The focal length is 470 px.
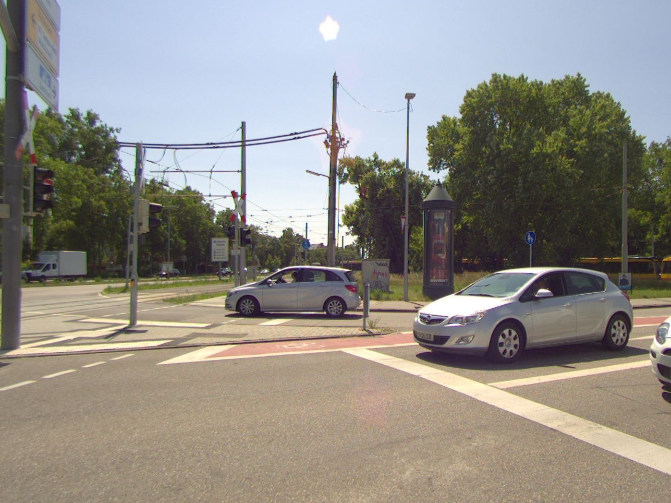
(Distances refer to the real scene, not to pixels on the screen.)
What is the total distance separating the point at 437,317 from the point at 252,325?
5.65 m

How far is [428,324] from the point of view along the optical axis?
744 centimetres

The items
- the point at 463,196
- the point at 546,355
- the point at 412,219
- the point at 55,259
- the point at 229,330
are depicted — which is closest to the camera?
the point at 546,355

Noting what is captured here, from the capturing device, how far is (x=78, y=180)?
58.0m

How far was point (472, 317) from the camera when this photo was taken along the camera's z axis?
7188 millimetres

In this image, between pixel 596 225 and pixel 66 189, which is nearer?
pixel 596 225

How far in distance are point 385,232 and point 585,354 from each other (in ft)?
141

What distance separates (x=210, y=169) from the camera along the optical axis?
100ft

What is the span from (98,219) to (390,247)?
44.5 metres

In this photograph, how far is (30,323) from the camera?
12.0 m

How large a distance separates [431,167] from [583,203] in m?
14.3

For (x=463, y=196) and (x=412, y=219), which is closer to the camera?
(x=463, y=196)

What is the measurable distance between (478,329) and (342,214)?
48.1 metres

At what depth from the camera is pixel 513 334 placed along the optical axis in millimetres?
7198

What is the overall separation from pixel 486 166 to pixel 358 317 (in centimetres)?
2789

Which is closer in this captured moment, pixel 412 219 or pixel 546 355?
pixel 546 355

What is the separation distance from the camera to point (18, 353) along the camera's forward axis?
816 cm

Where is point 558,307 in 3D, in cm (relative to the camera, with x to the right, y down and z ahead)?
(369, 89, 756)

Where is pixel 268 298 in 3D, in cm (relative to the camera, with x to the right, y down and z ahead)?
(-204, 138, 1471)

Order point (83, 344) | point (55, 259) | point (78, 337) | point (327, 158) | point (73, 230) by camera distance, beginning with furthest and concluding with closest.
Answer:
point (73, 230)
point (55, 259)
point (327, 158)
point (78, 337)
point (83, 344)

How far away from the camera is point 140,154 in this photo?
12896mm

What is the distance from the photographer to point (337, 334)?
408 inches

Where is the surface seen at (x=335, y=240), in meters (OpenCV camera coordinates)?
(0.00, -0.54, 24.04)
